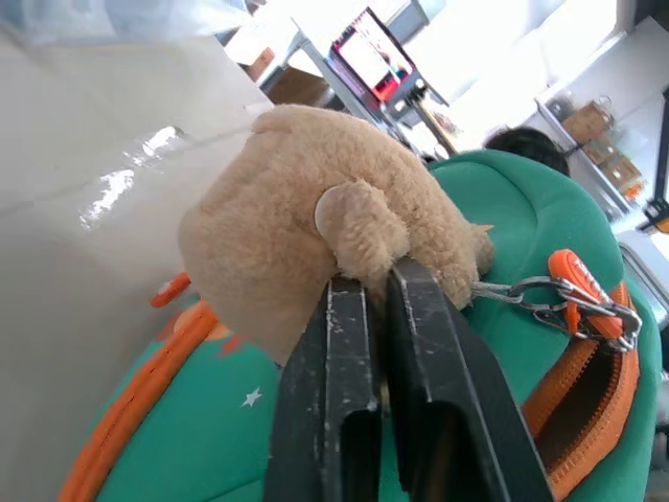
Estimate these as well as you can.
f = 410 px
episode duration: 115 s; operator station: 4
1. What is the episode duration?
115 s
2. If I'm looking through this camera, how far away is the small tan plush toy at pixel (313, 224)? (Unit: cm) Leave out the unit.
10.1
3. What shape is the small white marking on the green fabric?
A star
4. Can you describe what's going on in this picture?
A black gripper is holding a fuzzy tan plush toy that is clipped to a green bag with orange zippers, with a room and a monitor in the background.
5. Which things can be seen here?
A tan plush toy, a black gripper, a green bag with orange trim, a metal chain, a monitor, and shelves with boxes.
